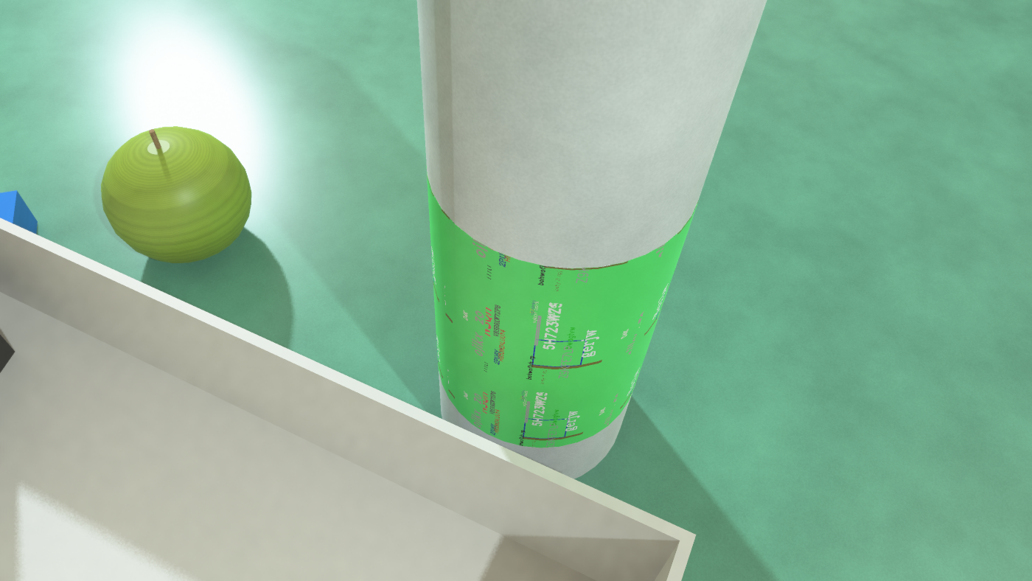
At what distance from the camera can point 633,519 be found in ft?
0.833

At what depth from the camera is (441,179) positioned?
0.711 feet

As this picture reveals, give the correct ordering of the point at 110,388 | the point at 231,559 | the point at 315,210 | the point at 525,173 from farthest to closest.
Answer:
the point at 315,210, the point at 110,388, the point at 231,559, the point at 525,173

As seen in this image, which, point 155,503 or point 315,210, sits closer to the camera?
point 155,503

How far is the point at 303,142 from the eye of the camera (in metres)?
0.468

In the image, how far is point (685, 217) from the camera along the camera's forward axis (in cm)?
22.2

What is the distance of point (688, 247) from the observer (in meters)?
0.431

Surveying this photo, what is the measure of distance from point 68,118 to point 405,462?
33.5cm

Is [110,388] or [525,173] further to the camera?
[110,388]

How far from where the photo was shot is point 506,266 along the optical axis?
0.221 m

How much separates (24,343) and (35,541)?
0.104 m

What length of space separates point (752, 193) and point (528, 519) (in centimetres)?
26.2

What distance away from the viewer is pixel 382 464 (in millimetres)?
323

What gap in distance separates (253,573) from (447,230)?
175 mm

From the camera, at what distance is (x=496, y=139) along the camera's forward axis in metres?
0.186

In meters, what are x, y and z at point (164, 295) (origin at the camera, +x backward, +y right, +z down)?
(-0.300, -0.140, 0.002)

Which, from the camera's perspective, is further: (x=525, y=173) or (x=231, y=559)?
(x=231, y=559)

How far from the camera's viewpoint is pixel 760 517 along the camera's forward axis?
1.098 feet

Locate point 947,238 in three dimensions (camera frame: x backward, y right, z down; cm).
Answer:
(-44.5, 25.5, -3.1)

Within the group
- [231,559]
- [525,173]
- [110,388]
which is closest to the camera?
[525,173]

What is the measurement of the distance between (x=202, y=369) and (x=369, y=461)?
0.086m

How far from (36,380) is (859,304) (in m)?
0.418

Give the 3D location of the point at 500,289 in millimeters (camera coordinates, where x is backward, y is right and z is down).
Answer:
(-231, -5, 0)
